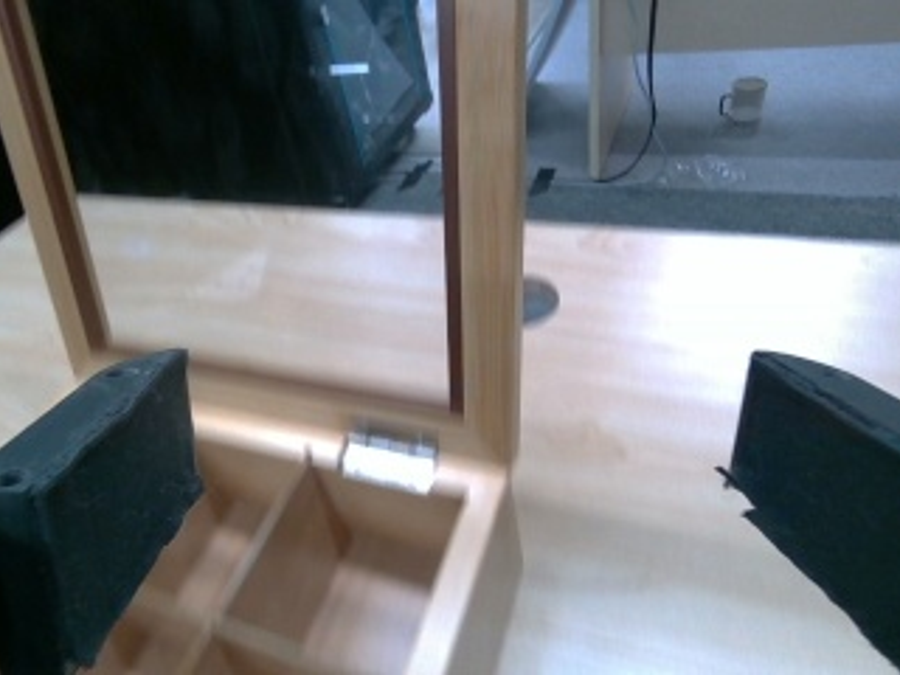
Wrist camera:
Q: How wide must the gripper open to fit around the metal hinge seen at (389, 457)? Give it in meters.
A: Probably around 0.02 meters.
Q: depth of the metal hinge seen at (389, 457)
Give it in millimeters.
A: The depth is 236 millimeters.
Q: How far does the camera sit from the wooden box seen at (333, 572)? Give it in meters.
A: About 0.28 meters.
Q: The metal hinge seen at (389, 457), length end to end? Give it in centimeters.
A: Looks like 4 centimeters.
